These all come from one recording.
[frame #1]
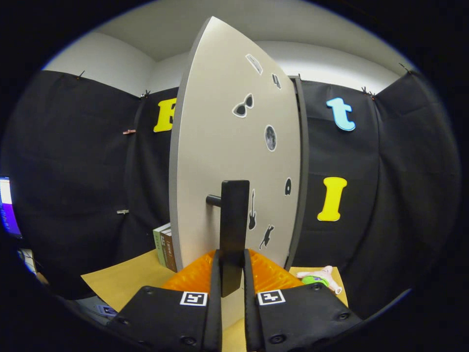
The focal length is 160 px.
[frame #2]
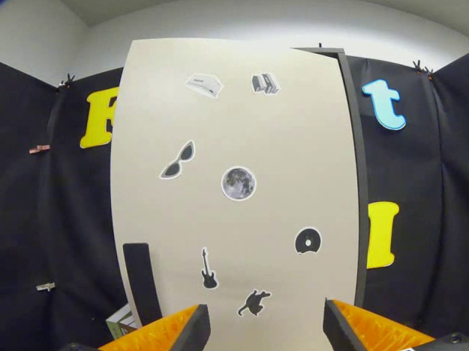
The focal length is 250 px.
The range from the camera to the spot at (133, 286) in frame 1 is 23 cm.
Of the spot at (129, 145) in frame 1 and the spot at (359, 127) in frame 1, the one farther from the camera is the spot at (129, 145) in frame 1.
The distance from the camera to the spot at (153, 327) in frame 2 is 11 cm.
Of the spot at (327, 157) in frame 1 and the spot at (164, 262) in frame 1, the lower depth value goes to the spot at (164, 262) in frame 1.
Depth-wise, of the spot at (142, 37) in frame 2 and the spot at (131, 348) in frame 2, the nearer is the spot at (131, 348) in frame 2.
